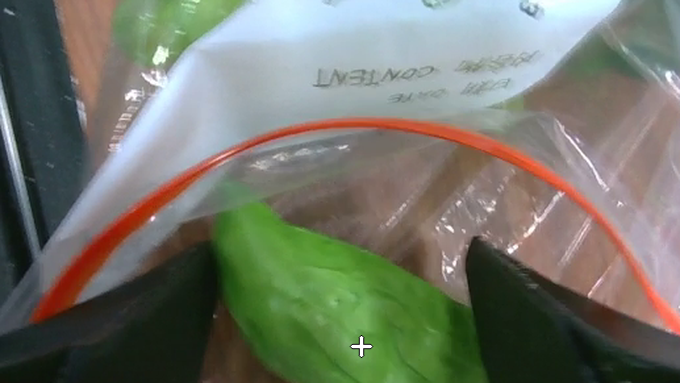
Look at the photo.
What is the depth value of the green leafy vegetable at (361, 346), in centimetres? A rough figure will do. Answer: 12 centimeters
